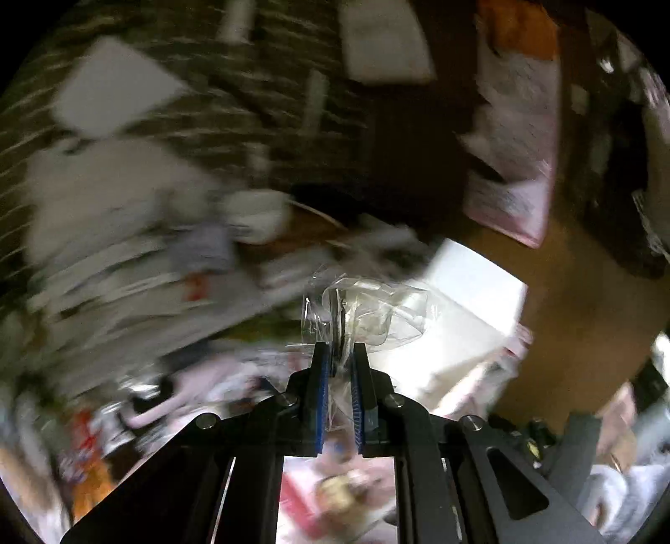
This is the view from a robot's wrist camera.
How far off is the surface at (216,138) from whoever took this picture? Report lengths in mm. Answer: 491 mm
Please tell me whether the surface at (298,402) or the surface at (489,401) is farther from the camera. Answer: the surface at (489,401)
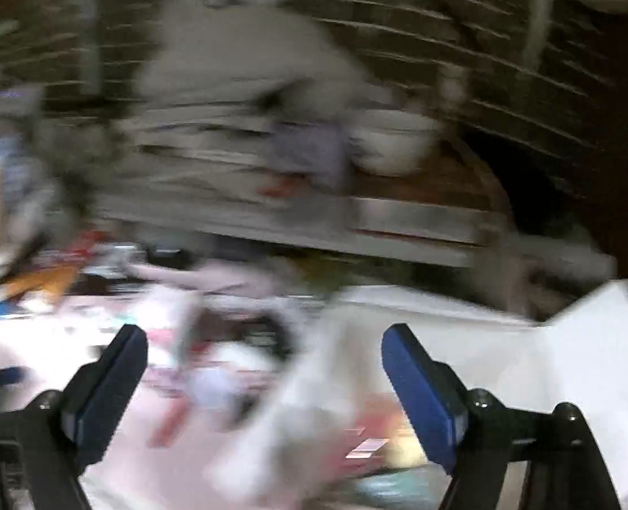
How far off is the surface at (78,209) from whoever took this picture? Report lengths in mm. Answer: 448 mm
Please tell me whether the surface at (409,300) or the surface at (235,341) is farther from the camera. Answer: the surface at (235,341)
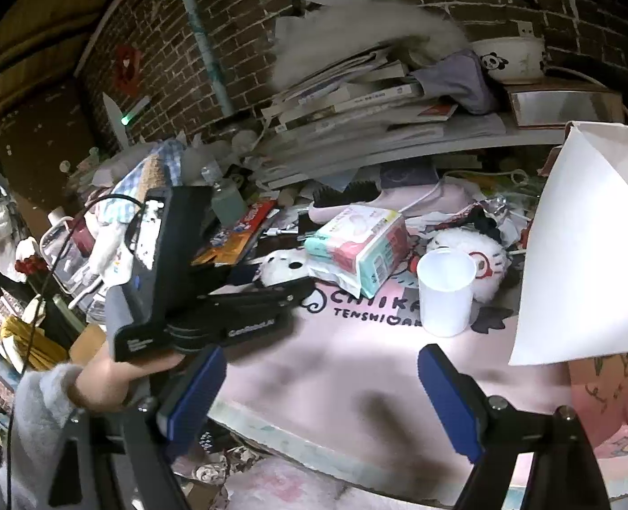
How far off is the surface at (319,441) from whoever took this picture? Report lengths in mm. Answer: 146 mm
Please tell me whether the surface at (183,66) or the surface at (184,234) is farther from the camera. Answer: the surface at (183,66)
